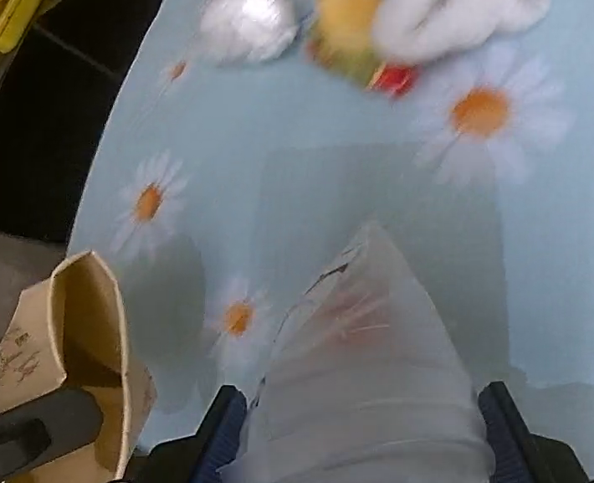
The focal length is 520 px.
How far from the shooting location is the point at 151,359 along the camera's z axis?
244mm

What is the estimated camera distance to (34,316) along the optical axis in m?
0.169

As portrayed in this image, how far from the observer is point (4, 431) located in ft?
0.403

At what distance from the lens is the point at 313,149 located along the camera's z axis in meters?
0.220

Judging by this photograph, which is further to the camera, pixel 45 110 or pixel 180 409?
pixel 45 110

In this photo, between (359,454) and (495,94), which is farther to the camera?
(495,94)

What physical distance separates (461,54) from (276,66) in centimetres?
10.0

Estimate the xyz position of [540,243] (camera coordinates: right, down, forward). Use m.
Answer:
(0.077, 0.000, 0.151)

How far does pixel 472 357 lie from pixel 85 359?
128 millimetres

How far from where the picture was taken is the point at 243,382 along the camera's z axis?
0.672 feet

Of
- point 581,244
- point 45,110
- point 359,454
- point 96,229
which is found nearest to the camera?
point 359,454

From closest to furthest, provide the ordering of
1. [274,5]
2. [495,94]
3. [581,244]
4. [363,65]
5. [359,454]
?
[359,454], [581,244], [495,94], [363,65], [274,5]

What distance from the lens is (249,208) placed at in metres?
0.232

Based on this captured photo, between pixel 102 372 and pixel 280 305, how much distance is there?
7.7 centimetres

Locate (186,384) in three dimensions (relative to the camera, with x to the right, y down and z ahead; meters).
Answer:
(-0.052, 0.064, 0.225)

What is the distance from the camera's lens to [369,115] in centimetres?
20.7

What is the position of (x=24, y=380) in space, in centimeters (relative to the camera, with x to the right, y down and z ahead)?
(-9.3, 4.5, 15.1)

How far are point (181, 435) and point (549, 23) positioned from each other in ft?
0.772

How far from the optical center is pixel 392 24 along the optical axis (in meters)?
0.163

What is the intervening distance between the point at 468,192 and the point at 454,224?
12mm

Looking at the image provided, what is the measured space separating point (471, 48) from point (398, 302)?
129 mm

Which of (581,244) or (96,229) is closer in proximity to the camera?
(581,244)

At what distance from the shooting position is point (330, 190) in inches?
8.16
